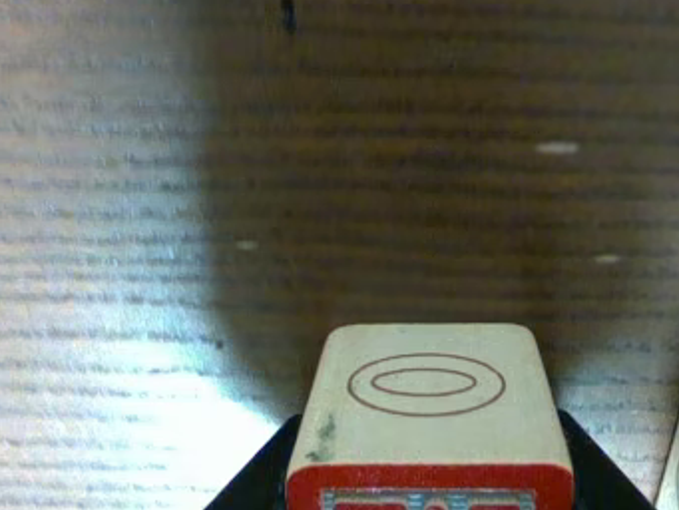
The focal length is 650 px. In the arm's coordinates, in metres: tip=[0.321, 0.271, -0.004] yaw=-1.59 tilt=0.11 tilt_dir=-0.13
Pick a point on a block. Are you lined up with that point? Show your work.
Block: at (431, 477)
Spot straight below the gripper: (416, 441)
Offset right in the picture ~ 0.001 m
Offset up in the picture ~ 0.016 m, ignoring height (the point only appears below the landing spot because of the viewpoint)
Picture right, in the arm's axes = (cos(yaw), sin(yaw)) = (cos(-1.59), sin(-1.59)) = (-0.019, -1.000)
Picture up, in the arm's axes = (-sin(yaw), cos(yaw)) = (1.000, -0.019)
Move = offset right * picture right + offset up * picture up = 0.001 * (-0.019, -1.000) + 0.016 * (1.000, -0.019) = (0.016, -0.001) m
Goal = tip + move = (0.321, 0.271) + (0.016, -0.001) = (0.337, 0.270) m
Length of the move = sqrt(0.016**2 + (-0.001)**2) = 0.016 m
Lined up (within 0.02 m)? 0.016 < 0.02, so yes
